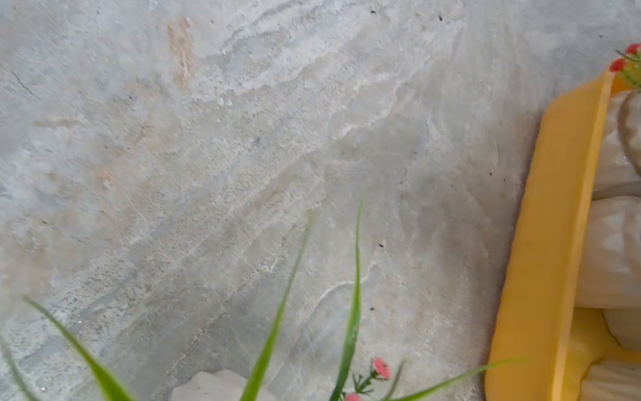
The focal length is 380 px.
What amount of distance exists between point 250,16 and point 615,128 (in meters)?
0.327

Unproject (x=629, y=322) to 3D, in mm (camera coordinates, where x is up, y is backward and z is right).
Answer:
(-108, -432, 280)

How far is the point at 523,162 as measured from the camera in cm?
44.5

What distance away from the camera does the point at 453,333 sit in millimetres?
363

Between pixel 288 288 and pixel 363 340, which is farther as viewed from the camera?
pixel 363 340

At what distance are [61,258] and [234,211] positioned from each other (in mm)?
124

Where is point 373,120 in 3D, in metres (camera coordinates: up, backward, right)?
(0.066, -0.362, 0.042)

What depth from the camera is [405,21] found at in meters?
0.402

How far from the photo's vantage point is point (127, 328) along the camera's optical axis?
229mm

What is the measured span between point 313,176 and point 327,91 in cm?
7.3

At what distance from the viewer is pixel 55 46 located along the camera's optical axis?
236mm

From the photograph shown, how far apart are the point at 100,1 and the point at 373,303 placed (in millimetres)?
305

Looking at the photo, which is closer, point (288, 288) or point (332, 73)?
point (288, 288)

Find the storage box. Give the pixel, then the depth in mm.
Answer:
(532, 249), 373 mm

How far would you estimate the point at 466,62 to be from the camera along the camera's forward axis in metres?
0.433

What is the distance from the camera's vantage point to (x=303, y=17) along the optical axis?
345 mm

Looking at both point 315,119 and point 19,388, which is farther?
point 315,119

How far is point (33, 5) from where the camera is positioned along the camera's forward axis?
233 mm
